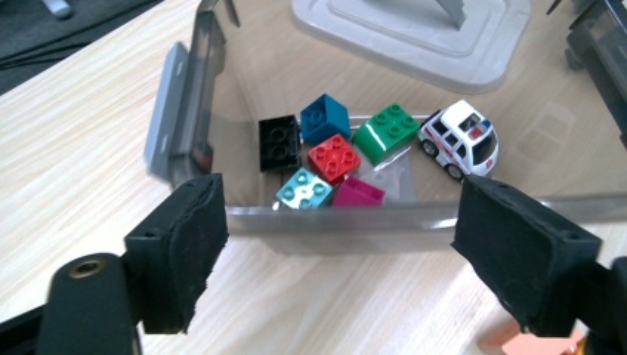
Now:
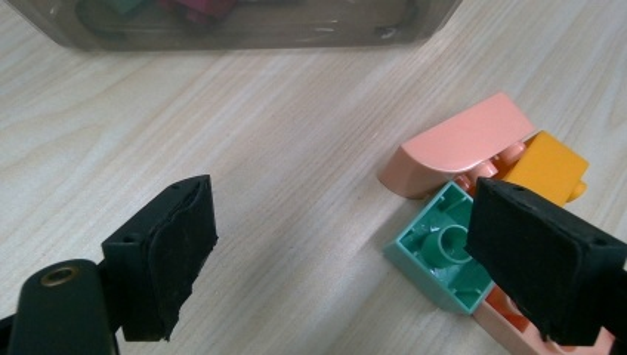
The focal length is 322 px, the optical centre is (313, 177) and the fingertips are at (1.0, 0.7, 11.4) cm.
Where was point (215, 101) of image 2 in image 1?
[369, 287]
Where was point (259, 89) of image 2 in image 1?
[396, 278]
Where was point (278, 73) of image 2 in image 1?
[406, 265]
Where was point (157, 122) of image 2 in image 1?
[336, 303]
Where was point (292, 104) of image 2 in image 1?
[417, 290]
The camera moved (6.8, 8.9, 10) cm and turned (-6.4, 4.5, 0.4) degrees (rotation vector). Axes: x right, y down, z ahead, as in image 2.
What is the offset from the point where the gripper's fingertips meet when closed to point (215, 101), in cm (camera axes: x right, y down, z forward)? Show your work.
In image 1: (369, 287)
Lens distortion: small
Corrected for the turn = (369, 287) rotated by (6.4, -4.5, -0.4) degrees = (343, 247)
Disparity in y = 247 - 101 = 146 px
Pixels from centre = 247 - 177 = 70 px
Depth = (focal length * move down - pixels from centre * move ahead) / disparity = (322 * 8.9 - 70 * 10) / 146 = (2865.8 - 700) / 146 = 2165.8 / 146 = 14.8 cm
Right of the camera = (x - centre x) * depth / focal length = (215 - 313) * 14.8 / 322 = -4.5 cm
Down from the camera = (y - centre y) * depth / focal length = (101 - 177) * 14.8 / 322 = -3.5 cm
From the fingertips = (right, down, depth) - fingertips = (-4.5, -3.5, 14.8) - (1.0, 0.7, 11.4) = (-5.5, -4.2, 3.4) cm
Would closing now pinch that exact spot? no
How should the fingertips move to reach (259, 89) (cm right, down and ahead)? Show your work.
In image 1: (396, 278)
Lens distortion: small
Corrected for the turn = (396, 278) rotated by (6.4, -4.5, -0.4) degrees = (368, 238)
Disparity in y = 238 - 89 = 149 px
Pixels from centre = 238 - 177 = 61 px
Depth = (focal length * move down - pixels from centre * move ahead) / disparity = (322 * 8.9 - 61 * 10) / 149 = (2865.8 - 610) / 149 = 2255.8 / 149 = 15.1 cm
Right of the camera = (x - centre x) * depth / focal length = (259 - 313) * 15.1 / 322 = -2.5 cm
Down from the camera = (y - centre y) * depth / focal length = (89 - 177) * 15.1 / 322 = -4.1 cm
From the fingertips = (right, down, depth) - fingertips = (-2.5, -4.1, 15.1) - (1.0, 0.7, 11.4) = (-3.5, -4.8, 3.7) cm
Would closing now pinch that exact spot? no
